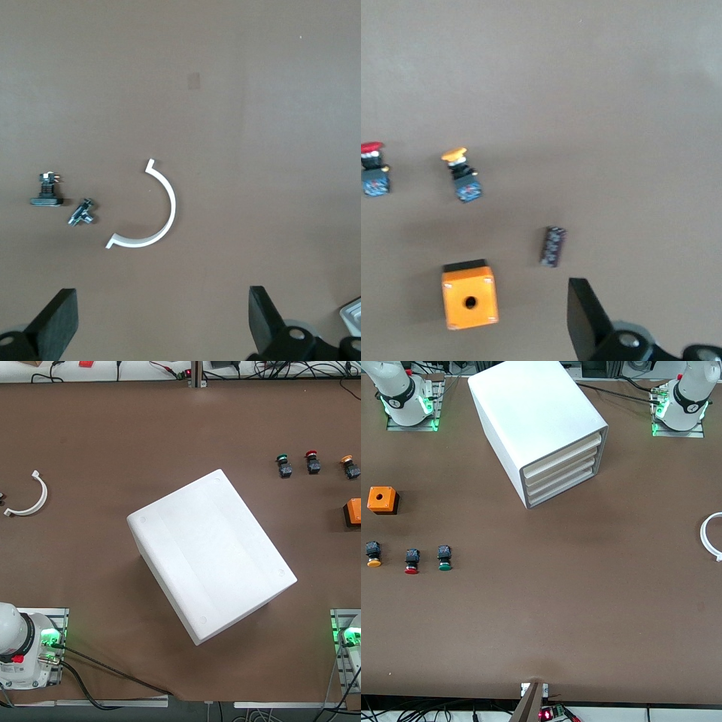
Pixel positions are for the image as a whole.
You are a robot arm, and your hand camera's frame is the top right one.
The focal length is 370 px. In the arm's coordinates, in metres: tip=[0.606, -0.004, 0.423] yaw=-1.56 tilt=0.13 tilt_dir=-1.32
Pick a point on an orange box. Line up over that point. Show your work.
Orange box: pixel (468, 297)
Spot straight below the gripper: (443, 168)
Gap right in the image ≈ 0.032 m
Gap up in the image ≈ -0.195 m
Image right, in the arm's axes = (cos(yaw), sin(yaw)) = (cos(-1.56), sin(-1.56)) = (0.011, -1.000)
Image up, in the arm's axes = (-sin(yaw), cos(yaw)) = (1.000, 0.011)
Move = gap right × image right + gap up × image up = 0.032 × (0.011, -1.000) + (-0.195) × (1.000, 0.011) = (-0.195, -0.034) m
Target = tip + move = (0.606, -0.004) + (-0.195, -0.034) = (0.411, -0.038) m
Distance to move = √((-0.195)² + (-0.034)²) = 0.198 m
Lined up already (within 0.02 m)? 0.198 ≥ 0.02, so no
